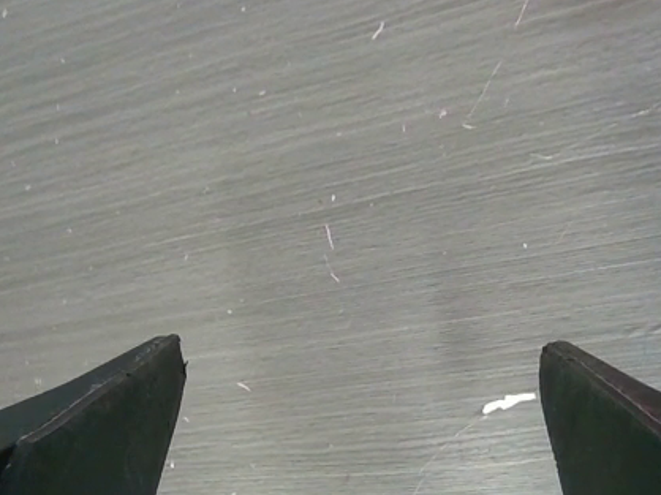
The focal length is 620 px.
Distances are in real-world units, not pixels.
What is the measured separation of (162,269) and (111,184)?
78 mm

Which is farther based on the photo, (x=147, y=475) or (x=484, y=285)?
(x=484, y=285)

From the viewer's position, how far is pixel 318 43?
0.421 metres

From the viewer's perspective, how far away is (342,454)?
38.2 centimetres

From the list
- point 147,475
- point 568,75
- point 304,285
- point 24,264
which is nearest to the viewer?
point 147,475

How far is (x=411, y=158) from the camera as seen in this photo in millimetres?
389

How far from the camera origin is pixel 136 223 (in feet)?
1.488

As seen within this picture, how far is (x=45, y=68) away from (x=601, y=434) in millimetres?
506

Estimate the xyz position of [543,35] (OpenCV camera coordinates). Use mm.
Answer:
(128, -127, 370)

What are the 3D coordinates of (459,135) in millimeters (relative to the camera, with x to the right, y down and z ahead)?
(79, -69, 381)

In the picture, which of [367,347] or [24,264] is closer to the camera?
[367,347]

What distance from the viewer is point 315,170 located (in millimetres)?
411

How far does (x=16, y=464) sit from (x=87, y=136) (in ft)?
1.425

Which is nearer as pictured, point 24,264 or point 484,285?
point 484,285

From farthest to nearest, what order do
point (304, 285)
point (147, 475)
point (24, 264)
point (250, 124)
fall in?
point (24, 264)
point (250, 124)
point (304, 285)
point (147, 475)

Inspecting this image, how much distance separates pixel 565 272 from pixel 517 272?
27 mm

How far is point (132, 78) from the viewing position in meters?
0.470

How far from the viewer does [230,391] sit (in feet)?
1.357

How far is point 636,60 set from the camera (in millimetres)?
350

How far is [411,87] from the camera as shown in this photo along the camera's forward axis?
39.5 cm

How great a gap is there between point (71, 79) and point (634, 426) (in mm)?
490

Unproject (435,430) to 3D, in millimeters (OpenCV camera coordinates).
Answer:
(63, 110, 364)

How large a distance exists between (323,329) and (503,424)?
4.91 inches
